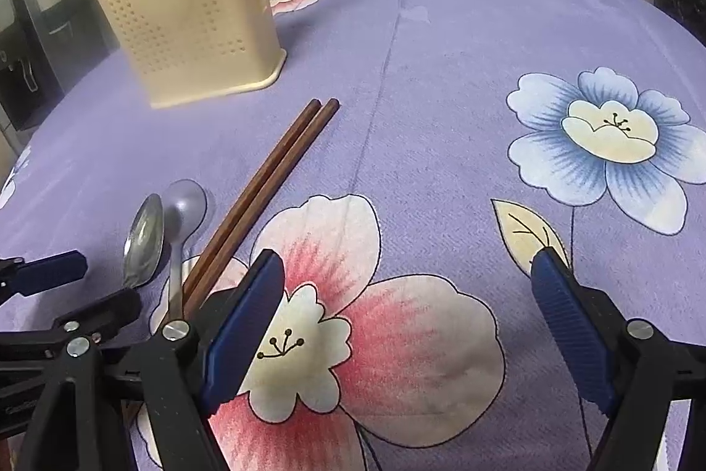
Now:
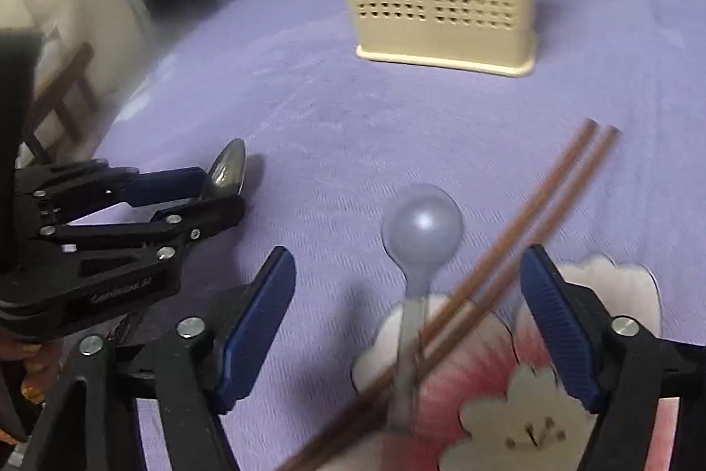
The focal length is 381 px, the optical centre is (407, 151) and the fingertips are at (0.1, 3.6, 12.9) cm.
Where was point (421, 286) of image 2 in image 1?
[180, 255]
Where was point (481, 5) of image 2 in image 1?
[219, 40]
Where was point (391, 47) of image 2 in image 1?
[172, 93]
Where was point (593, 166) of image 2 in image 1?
[314, 133]
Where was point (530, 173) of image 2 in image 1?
[264, 154]
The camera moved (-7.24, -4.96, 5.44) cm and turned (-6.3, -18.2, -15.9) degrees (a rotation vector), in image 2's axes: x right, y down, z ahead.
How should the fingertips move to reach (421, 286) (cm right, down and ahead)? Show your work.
In image 1: (180, 255)
Lens distortion: noticeable, but triangulation still works here
With the camera's turn undone = (180, 255) rotated by (6.3, 18.2, 15.9) degrees = (312, 160)
Disparity in y = 160 - 286 = -126 px
Pixels from centre = 160 - 151 = 9 px
Depth = (focal length · move down - pixels from centre · move ahead) / disparity = (381 · (-4.96) - 9 · 5.44) / (-126) = (-1889.76 - 48.96) / (-126) = -1938.72 / (-126) = 15.4 cm
Right of the camera ≈ 0.6 cm
Down from the camera ≈ 5.7 cm
Offset = (right, down, depth) - fingertips = (0.6, 5.7, 15.4) - (0.1, 3.6, 12.9) = (0.5, 2.1, 2.5) cm
Between the fingers? no
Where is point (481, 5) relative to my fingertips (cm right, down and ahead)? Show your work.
In image 1: (219, 40)
Lens distortion: too large to triangulate
Depth by eye ≈ 21.7 cm
Right of the camera ≈ 4.5 cm
Down from the camera ≈ -8.9 cm
Offset = (right, down, depth) - fingertips = (4.5, -8.9, 21.7) - (0.1, 3.6, 12.9) = (4.4, -12.5, 8.8) cm
Between the fingers? no
